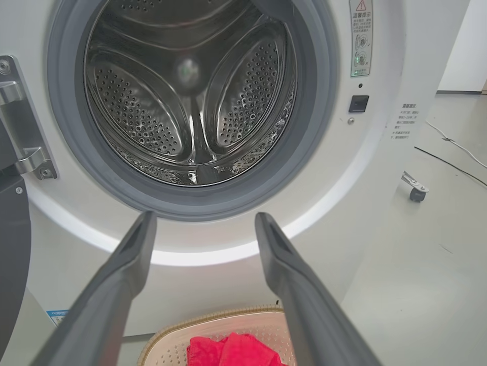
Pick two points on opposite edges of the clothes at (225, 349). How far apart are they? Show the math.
Physical size ≈ 13.0 cm
Endpoints: (186, 349), (272, 349)
Apparent size = 272 − 186 = 86 px
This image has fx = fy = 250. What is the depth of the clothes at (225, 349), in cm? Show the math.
Depth = focal length × physical size / apparent size = 250 × 13.0 / 86 = 37.8 cm
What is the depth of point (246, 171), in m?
0.379
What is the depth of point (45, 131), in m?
0.277
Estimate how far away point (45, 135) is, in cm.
27.9
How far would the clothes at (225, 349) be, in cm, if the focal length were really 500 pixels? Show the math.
Depth = focal length × physical size / apparent size = 500 × 13.0 / 86 = 75.6 cm
